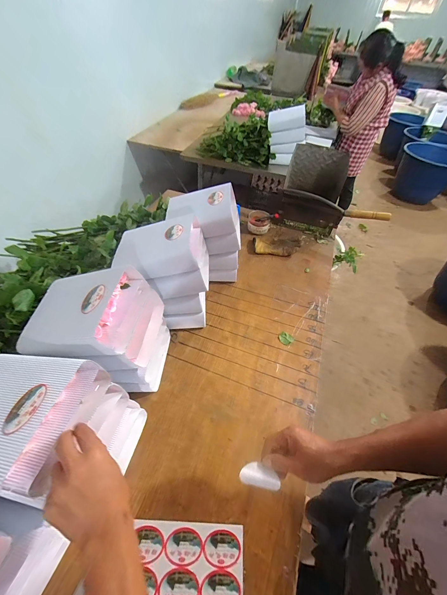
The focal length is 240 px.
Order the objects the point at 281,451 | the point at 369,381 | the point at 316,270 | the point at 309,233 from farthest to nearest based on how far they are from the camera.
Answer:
1. the point at 369,381
2. the point at 309,233
3. the point at 316,270
4. the point at 281,451

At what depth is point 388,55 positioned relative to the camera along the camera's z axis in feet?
4.418

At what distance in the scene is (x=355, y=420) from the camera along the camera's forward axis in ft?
4.099

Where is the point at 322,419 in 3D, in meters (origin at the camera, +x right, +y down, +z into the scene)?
(0.513, 0.629, 1.248)

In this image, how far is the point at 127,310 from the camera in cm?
52.2

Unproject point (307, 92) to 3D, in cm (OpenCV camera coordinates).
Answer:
(75.8, -183.1, 216.9)

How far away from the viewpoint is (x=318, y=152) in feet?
3.695

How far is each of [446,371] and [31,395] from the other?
1873mm

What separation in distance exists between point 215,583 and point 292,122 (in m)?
1.819

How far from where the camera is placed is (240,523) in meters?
0.496

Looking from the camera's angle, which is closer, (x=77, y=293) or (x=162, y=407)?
(x=77, y=293)

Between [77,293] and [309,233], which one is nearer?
[77,293]

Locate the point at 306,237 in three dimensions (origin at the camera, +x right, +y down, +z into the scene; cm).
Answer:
(37.8, -27.3, 109.7)

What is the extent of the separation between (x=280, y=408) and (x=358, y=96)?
1.827 m

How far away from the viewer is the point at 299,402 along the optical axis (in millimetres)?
651

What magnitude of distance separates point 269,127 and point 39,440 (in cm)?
165.2

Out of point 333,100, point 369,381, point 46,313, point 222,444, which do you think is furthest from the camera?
point 333,100

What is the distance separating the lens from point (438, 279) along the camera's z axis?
5.067 feet

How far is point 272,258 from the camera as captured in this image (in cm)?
100.7

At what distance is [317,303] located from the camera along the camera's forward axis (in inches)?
34.20

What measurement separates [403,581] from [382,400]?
1.271 metres

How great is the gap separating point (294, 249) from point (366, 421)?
973 millimetres

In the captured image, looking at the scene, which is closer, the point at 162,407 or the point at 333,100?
the point at 162,407
